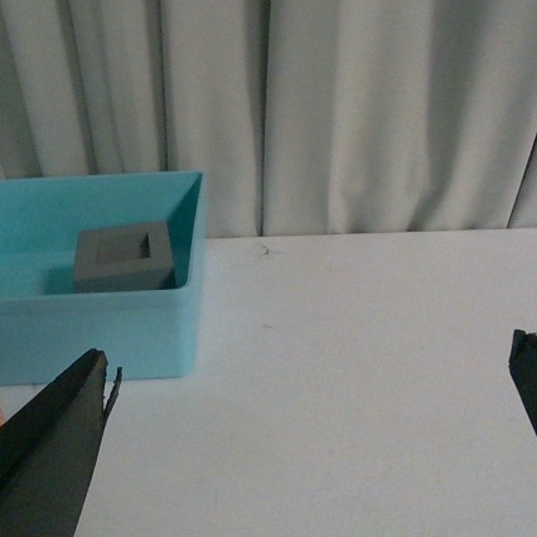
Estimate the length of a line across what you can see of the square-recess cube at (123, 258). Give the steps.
Physical size ≈ 8.9 cm
Edges: (74, 264), (172, 253)
Size in the image = √((172 - 74)² + (264 - 253)²) = 99 px
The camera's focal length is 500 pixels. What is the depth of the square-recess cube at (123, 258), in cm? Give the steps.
Distance = focal length × physical size / size in the image = 500 × 8.9 / 99 = 44.9 cm
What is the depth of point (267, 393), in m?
0.434
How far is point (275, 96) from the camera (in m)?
0.539
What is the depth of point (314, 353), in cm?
47.6
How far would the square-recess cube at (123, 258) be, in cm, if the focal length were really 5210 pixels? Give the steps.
Distance = focal length × physical size / size in the image = 5210 × 8.9 / 99 = 468.4 cm
